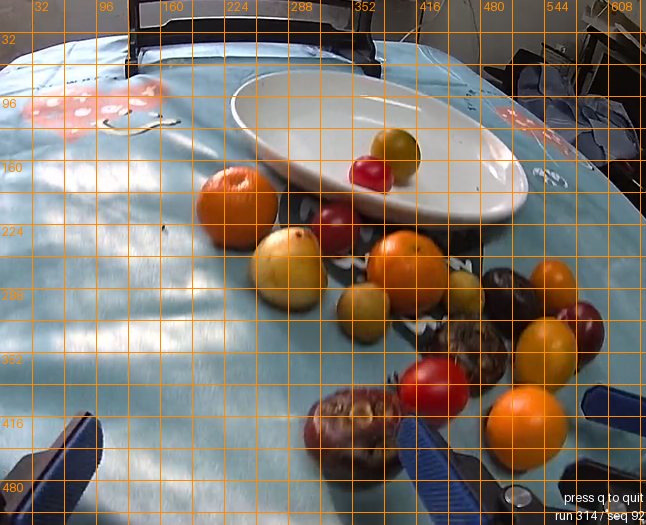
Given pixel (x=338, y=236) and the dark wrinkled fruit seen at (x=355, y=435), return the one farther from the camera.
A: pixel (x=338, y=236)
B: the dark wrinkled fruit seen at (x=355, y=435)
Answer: A
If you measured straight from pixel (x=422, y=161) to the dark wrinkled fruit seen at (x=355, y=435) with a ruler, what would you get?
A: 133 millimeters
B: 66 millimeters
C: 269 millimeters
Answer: C
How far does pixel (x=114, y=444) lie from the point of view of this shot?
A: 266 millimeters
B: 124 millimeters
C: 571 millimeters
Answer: B
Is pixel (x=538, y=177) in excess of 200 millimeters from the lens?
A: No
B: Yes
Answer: B
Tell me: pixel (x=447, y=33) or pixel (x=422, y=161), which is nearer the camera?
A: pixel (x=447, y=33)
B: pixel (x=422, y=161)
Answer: B
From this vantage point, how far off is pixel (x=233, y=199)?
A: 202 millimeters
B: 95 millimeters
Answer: A
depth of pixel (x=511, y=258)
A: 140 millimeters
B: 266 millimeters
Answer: B
